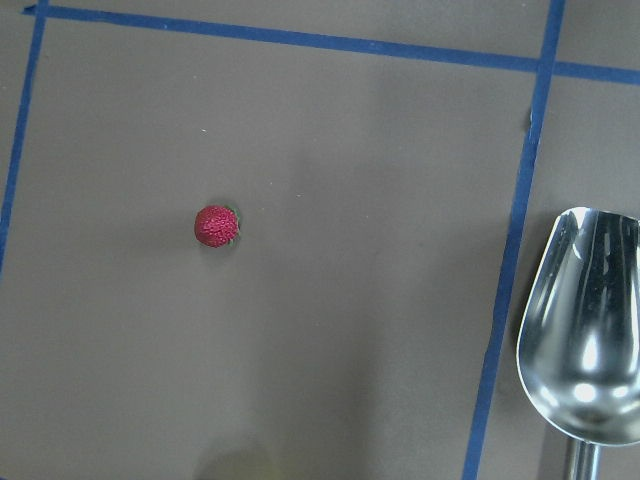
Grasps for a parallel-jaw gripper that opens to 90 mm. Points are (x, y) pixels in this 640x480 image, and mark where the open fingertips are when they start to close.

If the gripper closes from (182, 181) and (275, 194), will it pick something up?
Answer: No

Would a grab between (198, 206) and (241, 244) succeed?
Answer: Yes

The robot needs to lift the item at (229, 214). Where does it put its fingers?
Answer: [[219, 260], [222, 192]]

